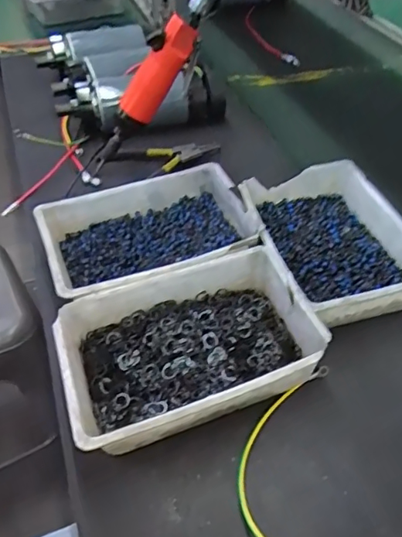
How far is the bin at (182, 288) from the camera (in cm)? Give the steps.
Opposite edges: (69, 418), (330, 332)
Physical span ≈ 23.3 cm
Apparent span = √((330 - 69)² + (418 - 332)²) = 275 px
Focal length ≈ 510 px
Distance from the camera = focal length × physical span / apparent span = 510 × 23.3 / 275 = 43.2 cm
